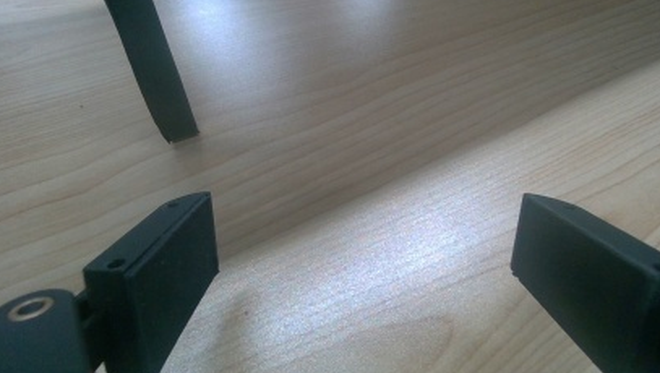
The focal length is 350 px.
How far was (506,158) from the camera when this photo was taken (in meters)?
0.157

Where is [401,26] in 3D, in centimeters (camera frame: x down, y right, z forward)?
(-10.4, 4.6, 22.7)

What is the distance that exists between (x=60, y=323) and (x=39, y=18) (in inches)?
10.18

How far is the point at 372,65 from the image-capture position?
0.200 meters

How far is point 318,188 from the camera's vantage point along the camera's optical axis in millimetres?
145

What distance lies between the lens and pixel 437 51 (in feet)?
0.689

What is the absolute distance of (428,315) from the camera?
11.4 centimetres

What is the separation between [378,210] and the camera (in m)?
0.139

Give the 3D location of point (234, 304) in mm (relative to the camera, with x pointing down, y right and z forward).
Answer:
(39, -31, 115)

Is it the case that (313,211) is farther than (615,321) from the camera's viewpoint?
Yes

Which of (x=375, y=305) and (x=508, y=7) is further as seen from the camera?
(x=508, y=7)

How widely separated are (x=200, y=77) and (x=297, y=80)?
5.3 cm

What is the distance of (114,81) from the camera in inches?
7.34

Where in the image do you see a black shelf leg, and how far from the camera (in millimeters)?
[156, 72], 128 millimeters

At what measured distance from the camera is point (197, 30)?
0.220 metres

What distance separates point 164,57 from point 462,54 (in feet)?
0.538

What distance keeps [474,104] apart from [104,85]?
0.632 feet
